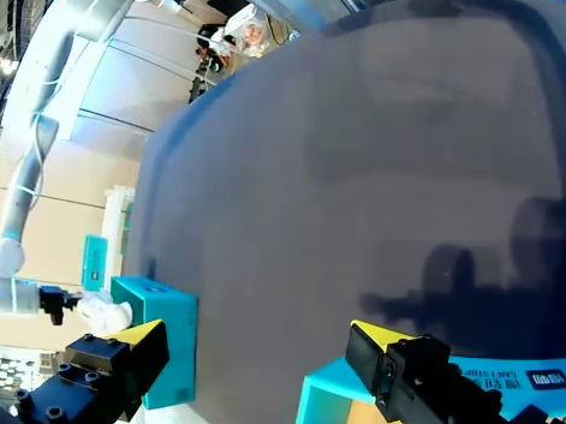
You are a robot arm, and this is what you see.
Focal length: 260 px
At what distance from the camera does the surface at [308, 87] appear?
About 472 millimetres from the camera.

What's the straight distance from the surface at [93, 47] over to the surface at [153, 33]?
Straight line: 1150 millimetres.

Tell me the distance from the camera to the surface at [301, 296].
391 millimetres, roughly.

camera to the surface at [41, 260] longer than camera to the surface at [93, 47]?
yep

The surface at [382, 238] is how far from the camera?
About 328 millimetres.

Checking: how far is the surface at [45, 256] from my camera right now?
1484 millimetres or so.

